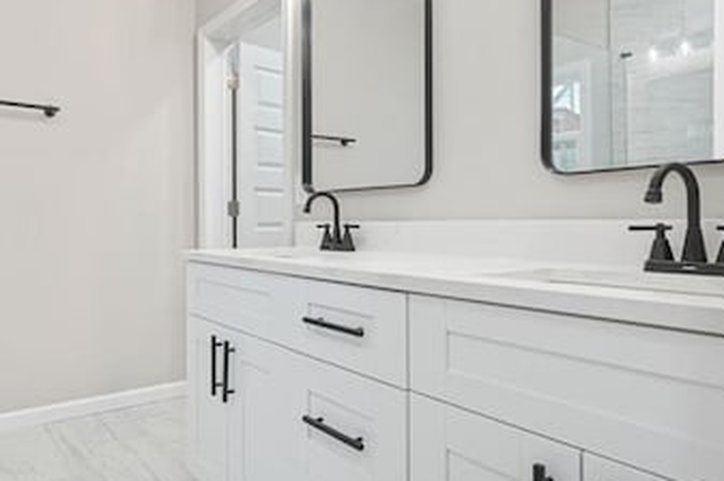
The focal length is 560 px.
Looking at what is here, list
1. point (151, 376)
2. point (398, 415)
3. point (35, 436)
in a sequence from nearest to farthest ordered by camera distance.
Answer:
point (398, 415) < point (35, 436) < point (151, 376)

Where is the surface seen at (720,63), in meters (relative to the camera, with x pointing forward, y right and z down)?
(1.25, 0.66, -0.34)

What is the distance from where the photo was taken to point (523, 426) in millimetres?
933

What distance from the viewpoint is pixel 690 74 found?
1280 millimetres

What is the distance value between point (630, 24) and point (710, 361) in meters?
0.87

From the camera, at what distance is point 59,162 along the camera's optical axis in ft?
7.75

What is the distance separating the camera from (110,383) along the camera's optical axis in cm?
257

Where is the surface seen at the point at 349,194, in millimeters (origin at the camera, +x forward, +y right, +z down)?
(2053, -63, -167)

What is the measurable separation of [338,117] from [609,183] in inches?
38.9

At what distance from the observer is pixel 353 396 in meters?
1.19

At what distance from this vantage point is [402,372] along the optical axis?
109cm

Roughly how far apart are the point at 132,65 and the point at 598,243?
2.24 m

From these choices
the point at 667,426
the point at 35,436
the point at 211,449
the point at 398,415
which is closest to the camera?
the point at 667,426

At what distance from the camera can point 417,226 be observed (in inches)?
69.6

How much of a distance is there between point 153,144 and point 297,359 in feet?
6.01

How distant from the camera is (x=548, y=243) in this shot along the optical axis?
1461mm

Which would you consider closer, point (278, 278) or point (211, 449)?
point (278, 278)

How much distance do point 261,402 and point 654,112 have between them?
1112mm

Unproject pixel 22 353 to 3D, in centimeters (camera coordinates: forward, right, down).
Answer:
(227, -152, 51)

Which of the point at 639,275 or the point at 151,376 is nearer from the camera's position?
the point at 639,275

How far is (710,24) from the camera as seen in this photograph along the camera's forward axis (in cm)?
126

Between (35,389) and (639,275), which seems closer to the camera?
(639,275)

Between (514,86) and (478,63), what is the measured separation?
5.4 inches
